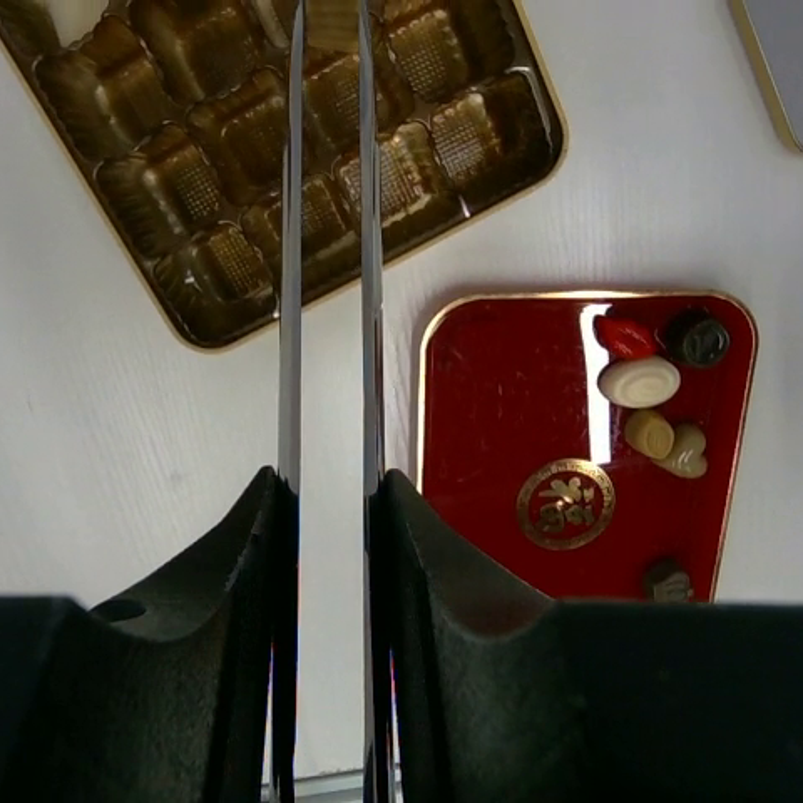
Input: Coming at the tan heart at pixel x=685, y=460 from the side nearest the gripper: is that from the left or right in the image?
A: right
B: left
Output: B
Input: If the robot grabbed at the view's centre and missed the tan heart, on which side of the tan heart did that attempt land, left or right?
A: left
B: right
Output: A
